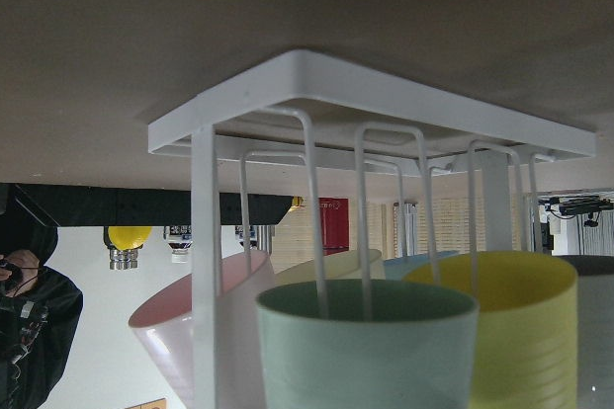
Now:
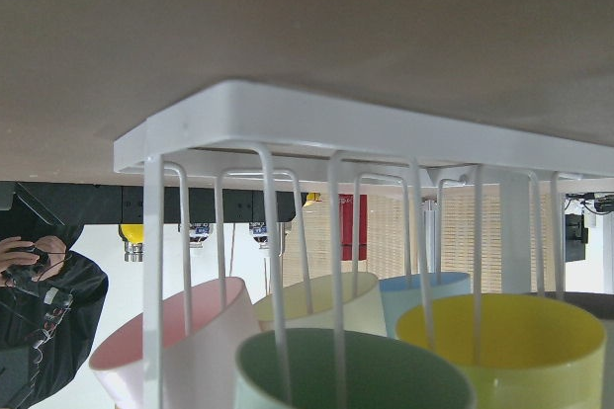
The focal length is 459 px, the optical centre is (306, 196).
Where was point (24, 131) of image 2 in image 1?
[75, 112]
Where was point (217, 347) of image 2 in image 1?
[252, 299]
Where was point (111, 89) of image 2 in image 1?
[188, 61]
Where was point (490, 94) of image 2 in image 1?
[490, 66]
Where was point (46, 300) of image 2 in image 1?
[23, 314]
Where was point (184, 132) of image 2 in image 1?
[244, 99]
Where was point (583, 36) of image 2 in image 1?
[565, 10]
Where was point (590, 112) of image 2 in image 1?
[564, 86]
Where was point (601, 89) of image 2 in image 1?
[574, 61]
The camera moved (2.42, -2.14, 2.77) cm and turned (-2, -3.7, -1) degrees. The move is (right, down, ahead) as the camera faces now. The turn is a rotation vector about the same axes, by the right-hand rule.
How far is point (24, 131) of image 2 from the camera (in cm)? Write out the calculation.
In image 1: (75, 112)
Lens distortion: small
Corrected for the turn = (75, 112) rotated by (2, 3.7, 1) degrees = (111, 94)
Shift in x = 111 − 24 = 87 px
Pixels from centre = 111 − 306 = -195 px
Depth = (focal length × move right − pixels from centre × move ahead) / shift = (459 × 2.42 − (-195) × 2.77) / 87 = (1110.78 − (-540.15)) / 87 = 1650.93 / 87 = 19.0 cm
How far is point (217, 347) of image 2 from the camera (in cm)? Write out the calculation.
In image 1: (252, 299)
Lens distortion: small
Corrected for the turn = (252, 299) rotated by (2, 3.7, 1) degrees = (281, 281)
Shift in y = 281 − 347 = -66 px
Pixels from centre = 281 − 196 = 85 px
Depth = (focal length × move down − pixels from centre × move ahead) / shift = (459 × (-2.14) − 85 × 2.77) / (-66) = (-982.26 − 235.45) / (-66) = -1217.71 / (-66) = 18.5 cm
